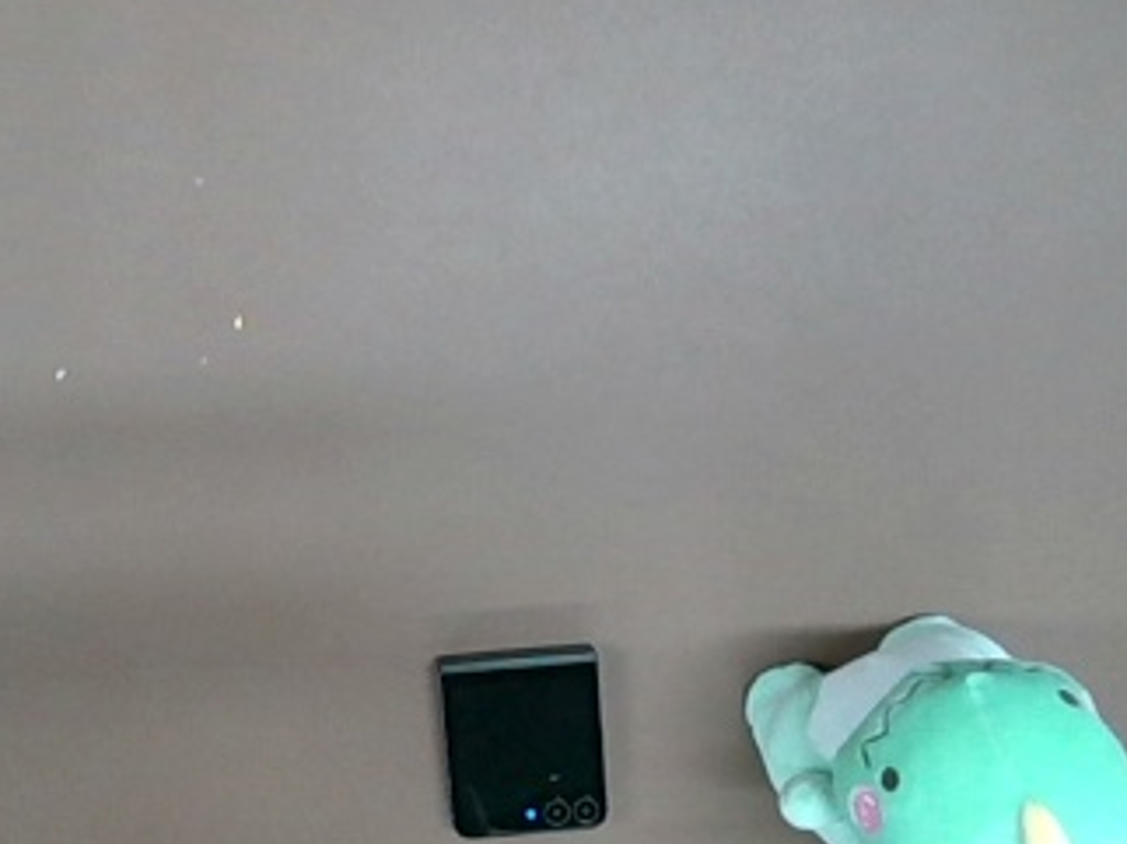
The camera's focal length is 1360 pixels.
Suppose the green plush toy gets bumped leftward in the photo. Does that move it toward the centre?
a) no b) yes
=> b)
If the camera swivels sideways, in which direction, left or right, does the green plush toy get centred before it is lost?
a) left b) right
=> b)
